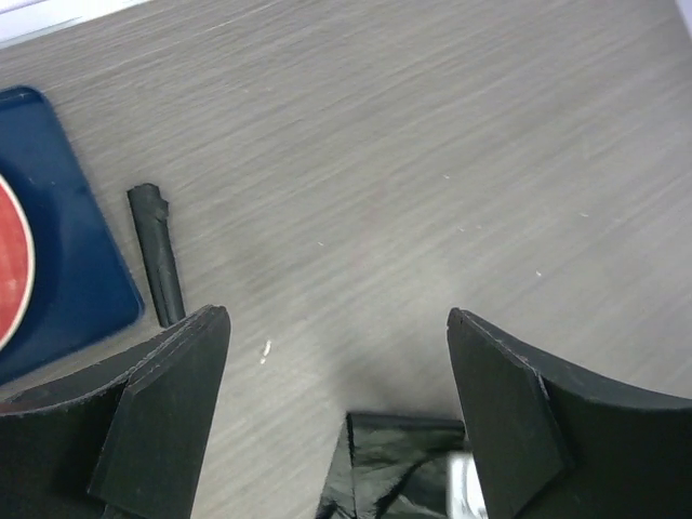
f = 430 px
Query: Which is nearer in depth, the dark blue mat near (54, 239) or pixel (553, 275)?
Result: That would be the dark blue mat near (54, 239).
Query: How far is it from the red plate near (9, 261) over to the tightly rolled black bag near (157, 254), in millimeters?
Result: ~106 mm
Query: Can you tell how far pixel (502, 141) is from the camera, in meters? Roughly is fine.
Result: About 0.47 m from the camera.
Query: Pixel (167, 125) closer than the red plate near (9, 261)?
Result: no
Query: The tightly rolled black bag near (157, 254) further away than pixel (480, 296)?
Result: no
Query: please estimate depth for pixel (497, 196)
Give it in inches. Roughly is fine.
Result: Roughly 18 in.
